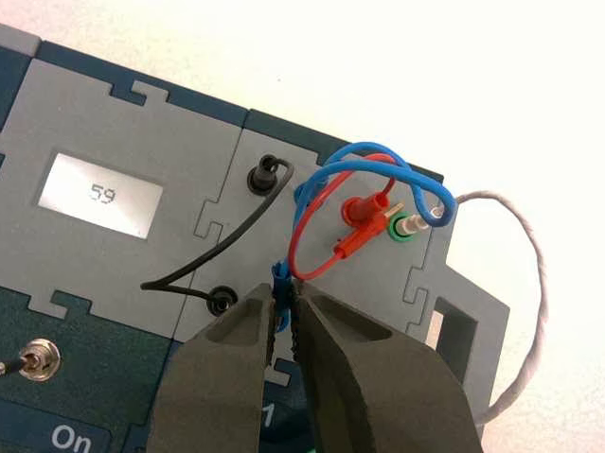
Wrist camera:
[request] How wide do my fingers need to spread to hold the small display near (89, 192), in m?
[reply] Probably around 0.025 m.
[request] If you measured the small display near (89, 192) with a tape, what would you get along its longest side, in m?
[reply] About 0.049 m, I think.
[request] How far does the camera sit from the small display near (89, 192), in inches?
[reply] That's 7.1 in.
